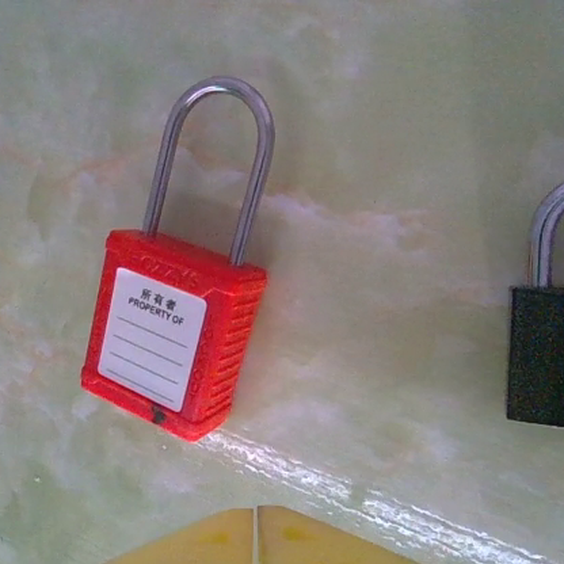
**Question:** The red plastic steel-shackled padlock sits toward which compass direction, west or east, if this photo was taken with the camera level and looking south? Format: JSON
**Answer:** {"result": "east"}

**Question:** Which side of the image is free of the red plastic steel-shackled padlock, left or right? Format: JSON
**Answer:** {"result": "right"}

